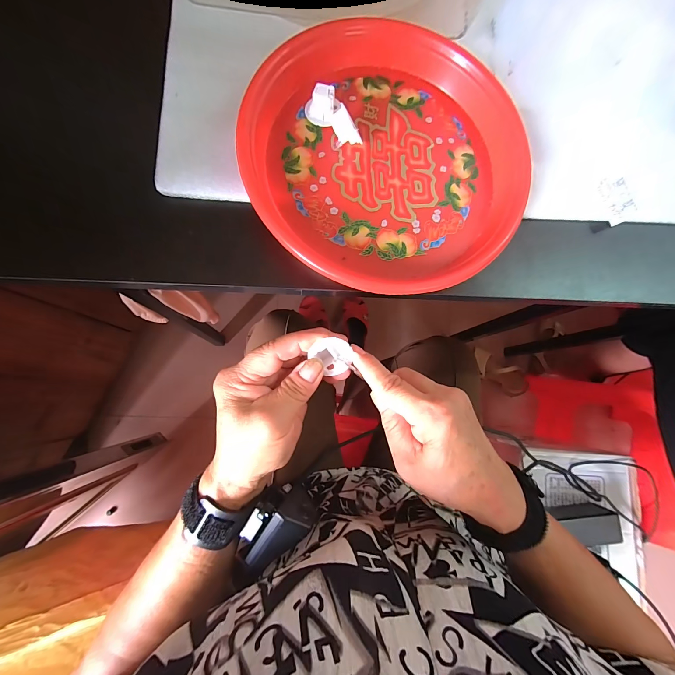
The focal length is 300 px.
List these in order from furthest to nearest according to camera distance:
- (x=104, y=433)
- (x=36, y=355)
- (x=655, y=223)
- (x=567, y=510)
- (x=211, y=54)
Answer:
(x=104, y=433) → (x=36, y=355) → (x=567, y=510) → (x=655, y=223) → (x=211, y=54)

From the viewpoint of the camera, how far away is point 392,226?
0.862 ft

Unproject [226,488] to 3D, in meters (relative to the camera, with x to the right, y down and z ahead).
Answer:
(-0.078, 0.106, 0.210)

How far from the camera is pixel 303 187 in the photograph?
259 mm

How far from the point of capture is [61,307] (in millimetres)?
630

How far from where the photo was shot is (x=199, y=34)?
0.875 ft

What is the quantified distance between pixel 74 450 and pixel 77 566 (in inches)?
17.35

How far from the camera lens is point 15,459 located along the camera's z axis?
2.157ft

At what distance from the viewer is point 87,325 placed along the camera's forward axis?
71.2 cm

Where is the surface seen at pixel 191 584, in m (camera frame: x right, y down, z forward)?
(-0.106, 0.179, 0.217)

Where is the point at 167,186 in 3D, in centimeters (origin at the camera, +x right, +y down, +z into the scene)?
(-13.8, -12.2, 24.9)

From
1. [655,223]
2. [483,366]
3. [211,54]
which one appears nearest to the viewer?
[211,54]

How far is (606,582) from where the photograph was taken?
0.738 ft

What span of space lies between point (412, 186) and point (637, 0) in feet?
0.963

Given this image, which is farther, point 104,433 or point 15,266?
point 104,433

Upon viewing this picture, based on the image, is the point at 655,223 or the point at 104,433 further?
the point at 104,433

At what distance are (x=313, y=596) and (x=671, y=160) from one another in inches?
19.94

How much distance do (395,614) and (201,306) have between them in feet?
1.925

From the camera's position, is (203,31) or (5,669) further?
(5,669)

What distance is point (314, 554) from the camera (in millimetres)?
197

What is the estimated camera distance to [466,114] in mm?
285

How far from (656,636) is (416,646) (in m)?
0.225

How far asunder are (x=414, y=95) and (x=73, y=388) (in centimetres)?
92.6
